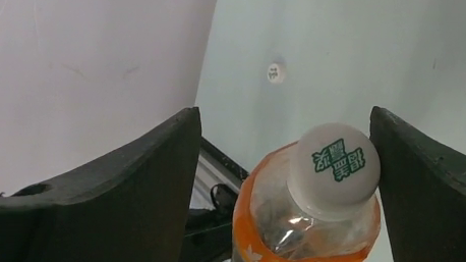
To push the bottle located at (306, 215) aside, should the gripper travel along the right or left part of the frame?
right
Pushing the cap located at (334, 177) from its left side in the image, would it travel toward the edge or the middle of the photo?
the edge
